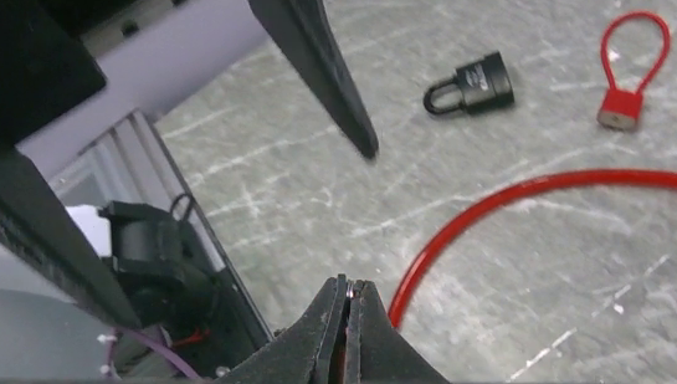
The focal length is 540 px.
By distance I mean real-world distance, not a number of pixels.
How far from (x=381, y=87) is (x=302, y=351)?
21.21 inches

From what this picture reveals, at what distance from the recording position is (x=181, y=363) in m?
0.516

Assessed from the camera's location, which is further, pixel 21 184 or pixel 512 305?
pixel 512 305

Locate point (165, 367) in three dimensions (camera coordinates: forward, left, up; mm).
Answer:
(528, 169, -172)

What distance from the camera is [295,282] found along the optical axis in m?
0.529

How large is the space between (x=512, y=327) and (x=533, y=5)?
1.178 feet

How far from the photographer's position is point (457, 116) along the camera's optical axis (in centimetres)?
55.6

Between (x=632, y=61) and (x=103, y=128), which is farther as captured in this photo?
(x=103, y=128)

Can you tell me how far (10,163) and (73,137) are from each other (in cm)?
58.8

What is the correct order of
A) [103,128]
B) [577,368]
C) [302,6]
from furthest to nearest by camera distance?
[103,128] > [577,368] > [302,6]

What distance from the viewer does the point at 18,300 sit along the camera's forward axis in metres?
0.638

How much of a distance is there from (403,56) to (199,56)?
0.870ft

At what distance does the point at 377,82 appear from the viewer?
614 mm

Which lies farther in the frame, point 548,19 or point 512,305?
point 548,19

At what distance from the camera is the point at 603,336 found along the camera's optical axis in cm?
41.1

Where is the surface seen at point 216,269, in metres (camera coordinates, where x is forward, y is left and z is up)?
(0.567, 0.126, -0.081)

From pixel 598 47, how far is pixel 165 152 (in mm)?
503

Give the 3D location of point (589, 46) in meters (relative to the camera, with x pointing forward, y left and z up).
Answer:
(0.542, -0.256, 0.148)

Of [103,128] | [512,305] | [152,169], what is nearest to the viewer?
[512,305]

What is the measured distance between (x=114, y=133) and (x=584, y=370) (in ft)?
2.011

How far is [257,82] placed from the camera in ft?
2.219

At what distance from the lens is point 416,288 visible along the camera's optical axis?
19.02 inches

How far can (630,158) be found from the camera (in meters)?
0.472
